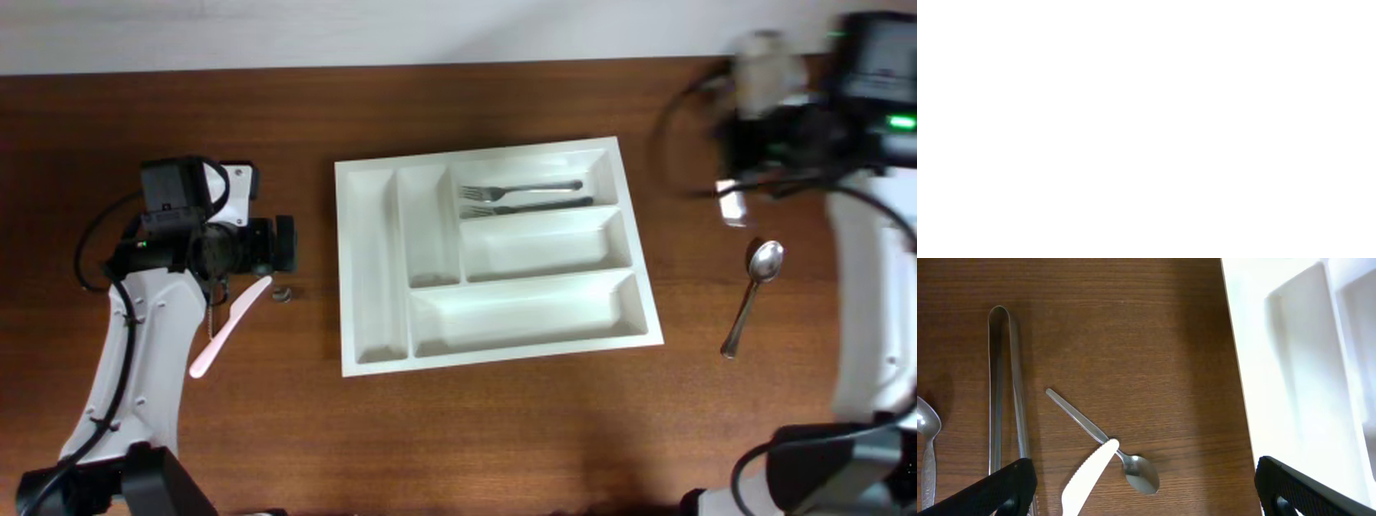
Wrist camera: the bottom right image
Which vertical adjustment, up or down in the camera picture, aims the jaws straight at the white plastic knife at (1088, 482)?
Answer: In this camera frame, the fingers aim at the white plastic knife at (1088, 482) once they move down.
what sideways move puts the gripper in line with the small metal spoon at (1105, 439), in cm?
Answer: The lateral shift required before the jaws line up with the small metal spoon at (1105, 439) is 4.0 centimetres left.
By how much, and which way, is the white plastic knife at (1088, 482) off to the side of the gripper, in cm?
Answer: To be in line with the white plastic knife at (1088, 482), the fingertips should slide 5.5 centimetres left.
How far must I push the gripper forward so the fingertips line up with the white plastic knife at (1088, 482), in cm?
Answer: Counting only the direction the gripper points, the white plastic knife at (1088, 482) is ahead of the jaw tips by 8.6 centimetres.
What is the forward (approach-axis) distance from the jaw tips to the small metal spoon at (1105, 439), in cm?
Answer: Depth-wise, along the approach, the small metal spoon at (1105, 439) lies in front of the fingers by 10.9 centimetres.
